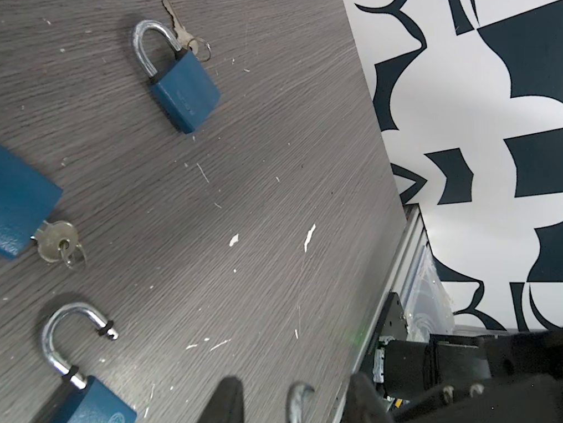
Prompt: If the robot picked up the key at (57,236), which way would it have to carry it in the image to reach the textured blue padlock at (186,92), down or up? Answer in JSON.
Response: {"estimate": "up"}

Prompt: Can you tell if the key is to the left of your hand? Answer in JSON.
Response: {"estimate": true}

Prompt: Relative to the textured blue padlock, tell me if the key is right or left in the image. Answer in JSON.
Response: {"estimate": "left"}

